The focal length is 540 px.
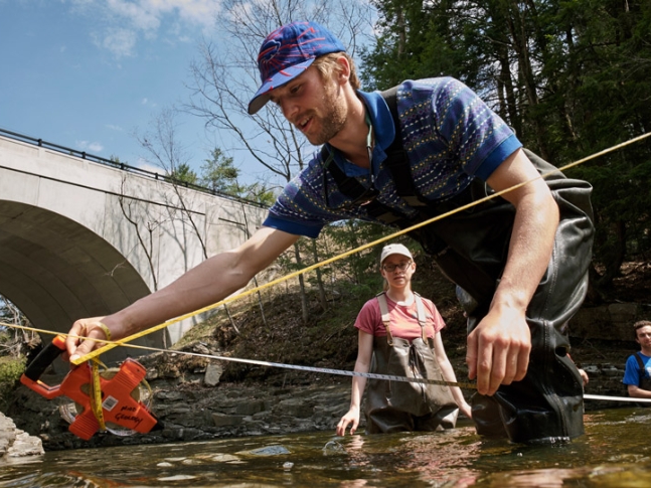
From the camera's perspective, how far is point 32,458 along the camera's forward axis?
5073 millimetres

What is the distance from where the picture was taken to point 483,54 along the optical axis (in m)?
15.7

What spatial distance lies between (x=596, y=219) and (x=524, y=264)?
13184 millimetres

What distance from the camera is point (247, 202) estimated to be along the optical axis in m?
25.5

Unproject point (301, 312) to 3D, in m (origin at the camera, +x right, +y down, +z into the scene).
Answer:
(-0.91, 2.60, 20.38)

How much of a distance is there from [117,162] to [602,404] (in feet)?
55.3

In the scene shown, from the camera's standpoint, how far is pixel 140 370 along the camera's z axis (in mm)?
2591

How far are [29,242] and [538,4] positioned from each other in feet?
57.5

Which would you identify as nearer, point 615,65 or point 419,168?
point 419,168

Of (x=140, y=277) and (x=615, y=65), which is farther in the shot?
(x=140, y=277)

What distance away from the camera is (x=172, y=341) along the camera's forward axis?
70.6 ft

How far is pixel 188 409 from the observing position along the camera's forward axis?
1470 cm

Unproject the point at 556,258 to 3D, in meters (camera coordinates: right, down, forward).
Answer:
(0.91, 0.06, 2.09)

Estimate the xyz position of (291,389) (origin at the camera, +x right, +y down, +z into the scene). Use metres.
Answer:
(-0.92, 3.95, 14.52)

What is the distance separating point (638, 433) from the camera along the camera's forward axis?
2.26m

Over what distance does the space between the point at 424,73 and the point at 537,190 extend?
1253 cm

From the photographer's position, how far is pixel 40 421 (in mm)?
16771

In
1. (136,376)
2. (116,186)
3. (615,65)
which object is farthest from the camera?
(116,186)

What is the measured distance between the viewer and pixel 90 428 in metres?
2.56

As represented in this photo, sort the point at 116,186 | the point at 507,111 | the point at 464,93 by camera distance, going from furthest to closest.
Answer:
the point at 116,186 → the point at 507,111 → the point at 464,93

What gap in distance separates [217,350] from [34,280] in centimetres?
772

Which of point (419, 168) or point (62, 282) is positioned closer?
point (419, 168)

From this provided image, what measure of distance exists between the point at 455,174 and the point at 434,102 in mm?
333
